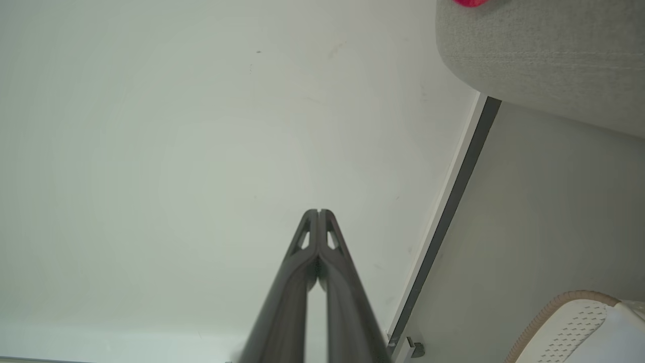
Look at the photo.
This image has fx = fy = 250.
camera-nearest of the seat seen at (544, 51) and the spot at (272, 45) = The seat seen at (544, 51).
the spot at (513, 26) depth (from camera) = 0.193 m.
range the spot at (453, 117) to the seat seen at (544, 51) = 0.479 m.
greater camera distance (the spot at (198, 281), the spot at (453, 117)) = The spot at (198, 281).
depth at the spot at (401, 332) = 1.035 m.
